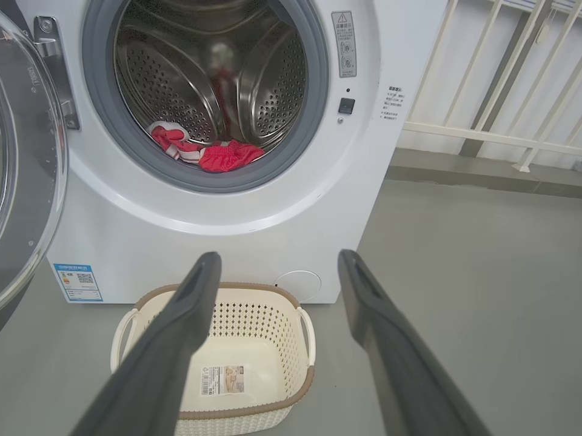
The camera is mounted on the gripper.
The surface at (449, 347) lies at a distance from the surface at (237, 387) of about 0.464 m.
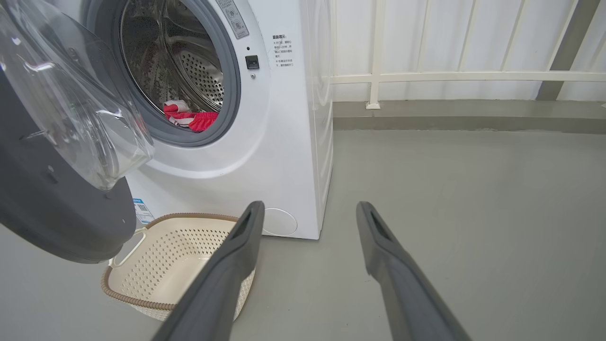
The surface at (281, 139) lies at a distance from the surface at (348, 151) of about 0.603 m.
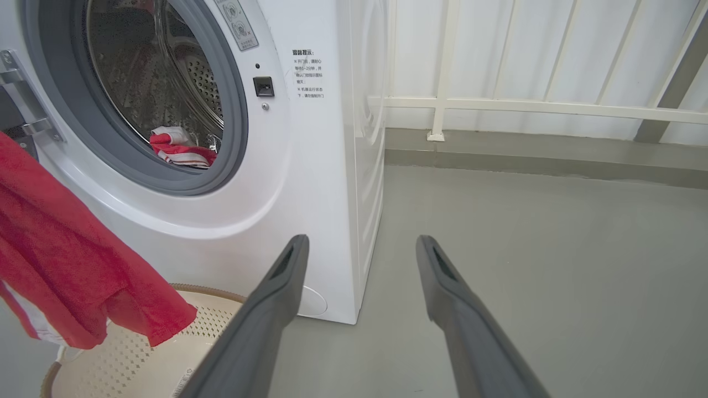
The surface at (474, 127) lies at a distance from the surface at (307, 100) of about 1.078 m.
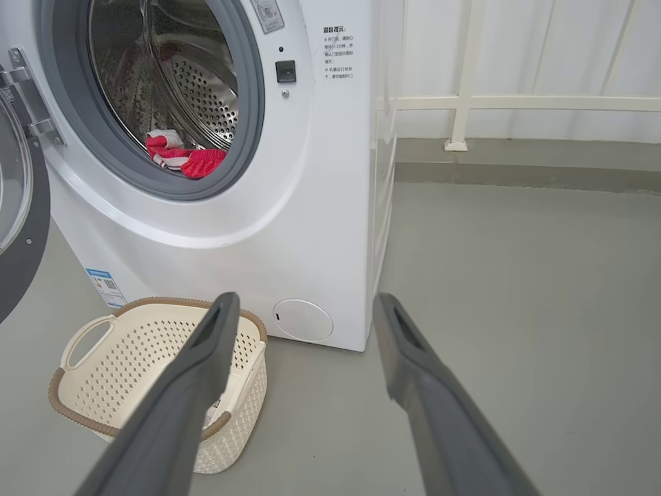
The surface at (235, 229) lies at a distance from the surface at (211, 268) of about 0.092 m.
